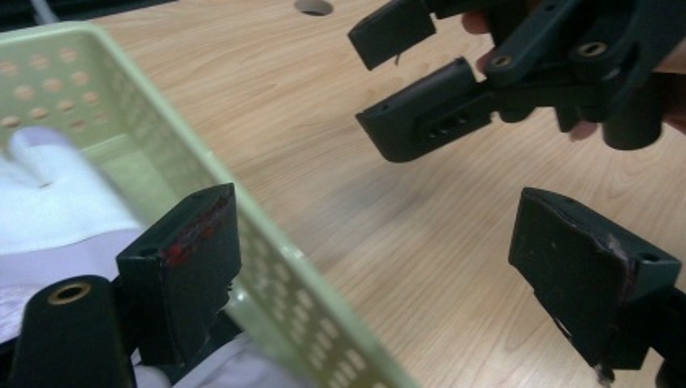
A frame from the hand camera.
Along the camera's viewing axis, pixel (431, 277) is twenty-three centimetres out.
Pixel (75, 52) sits twenty-one centimetres from the camera.
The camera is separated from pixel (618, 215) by twenty-nine centimetres.
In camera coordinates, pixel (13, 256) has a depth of thirteen centimetres.
